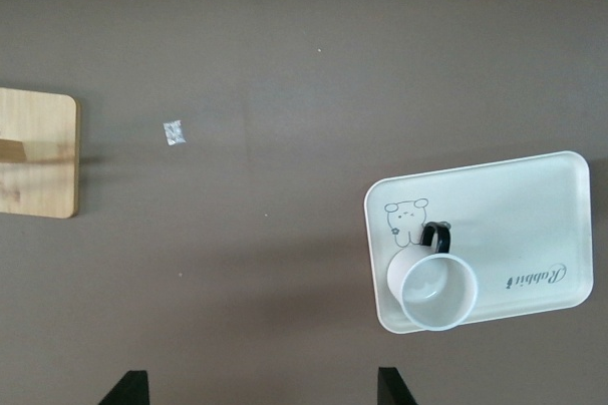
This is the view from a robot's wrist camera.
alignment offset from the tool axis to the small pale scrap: 145 mm to the left and 165 mm up.
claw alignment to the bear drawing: 167 mm to the right and 50 mm up.
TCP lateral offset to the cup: 210 mm to the right.
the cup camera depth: 544 mm.
